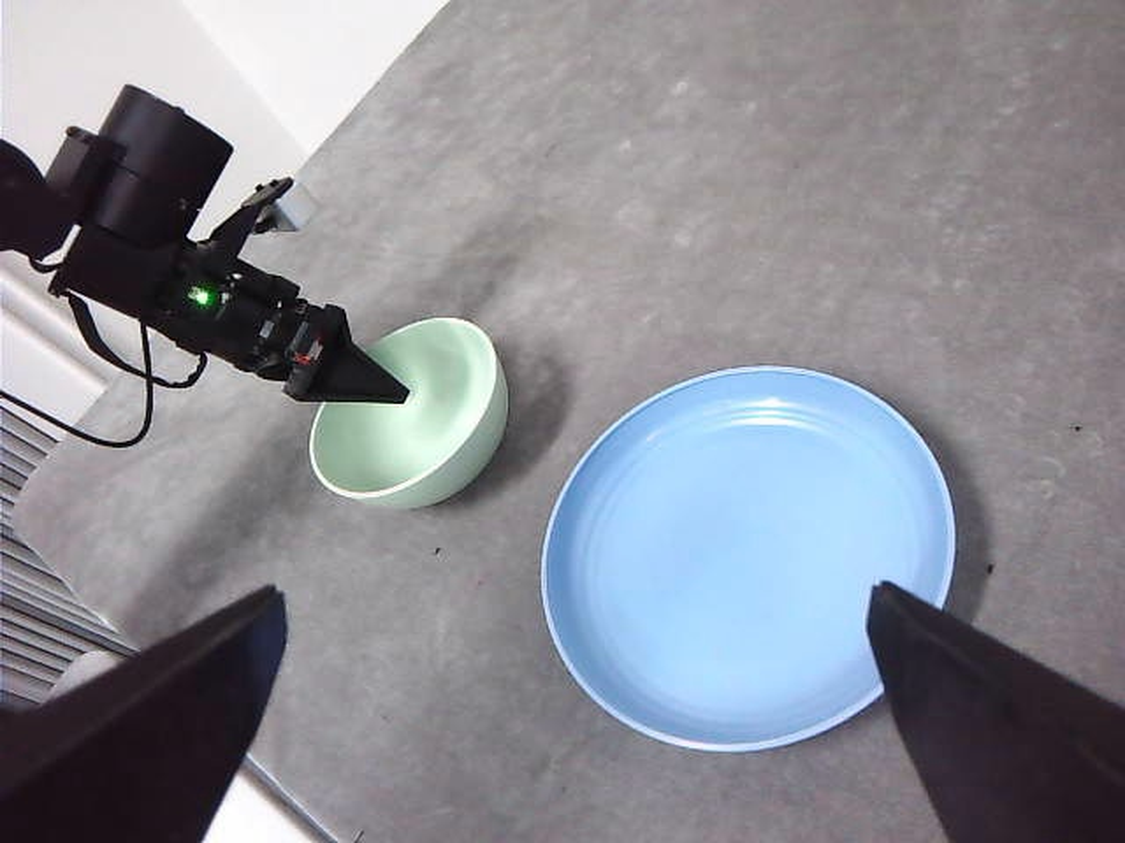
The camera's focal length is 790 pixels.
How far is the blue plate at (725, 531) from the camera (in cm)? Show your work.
Physical size ≈ 19.6 cm
Edge pixels: (630, 724), (858, 389)
Size in pixels = √((858 − 630)² + (724 − 389)²) = 405 px
Depth = focal length × physical size ÷ size in pixels = 790 × 19.6 ÷ 405 = 38.2 cm
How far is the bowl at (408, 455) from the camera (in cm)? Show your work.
Physical size ≈ 13.2 cm
Edge pixels: (353, 497), (485, 332)
Size in pixels = √((485 − 353)² + (497 − 332)²) = 211 px
Depth = focal length × physical size ÷ size in pixels = 790 × 13.2 ÷ 211 = 49.4 cm
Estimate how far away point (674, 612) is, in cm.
39.3
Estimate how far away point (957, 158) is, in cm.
48.8
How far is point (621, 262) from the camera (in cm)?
56.6
